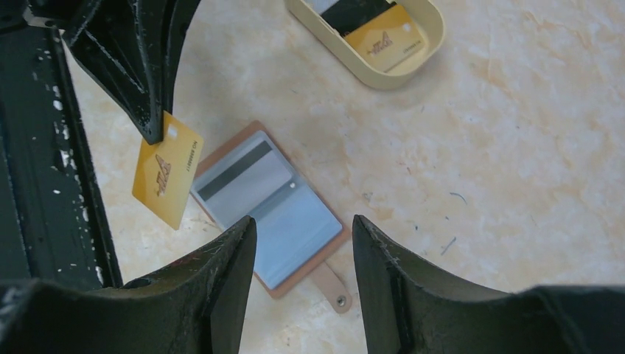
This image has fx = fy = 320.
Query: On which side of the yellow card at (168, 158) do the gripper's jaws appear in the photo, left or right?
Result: Right.
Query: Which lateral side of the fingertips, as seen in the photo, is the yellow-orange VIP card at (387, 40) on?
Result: Right.
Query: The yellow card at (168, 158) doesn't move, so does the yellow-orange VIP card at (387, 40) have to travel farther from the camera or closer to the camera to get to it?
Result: Closer.
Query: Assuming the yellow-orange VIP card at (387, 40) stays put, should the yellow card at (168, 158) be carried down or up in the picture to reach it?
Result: Up.
